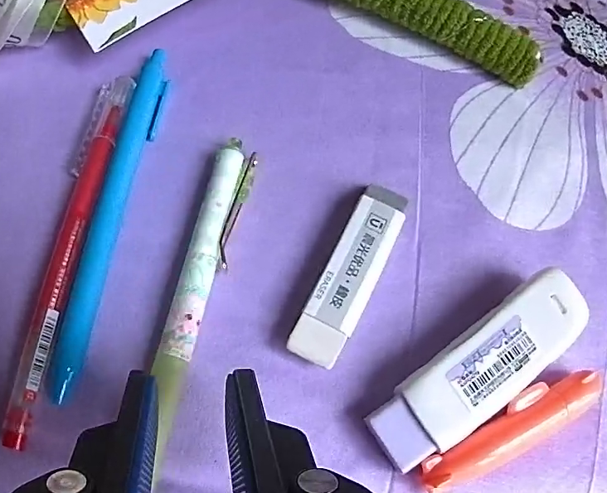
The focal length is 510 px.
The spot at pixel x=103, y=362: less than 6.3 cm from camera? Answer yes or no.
no

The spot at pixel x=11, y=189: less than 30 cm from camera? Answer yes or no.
yes

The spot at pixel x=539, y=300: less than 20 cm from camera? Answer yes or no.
yes

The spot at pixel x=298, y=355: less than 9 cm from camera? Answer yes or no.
no

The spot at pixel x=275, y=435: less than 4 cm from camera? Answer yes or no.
no

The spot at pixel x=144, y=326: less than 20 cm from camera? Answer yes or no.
yes

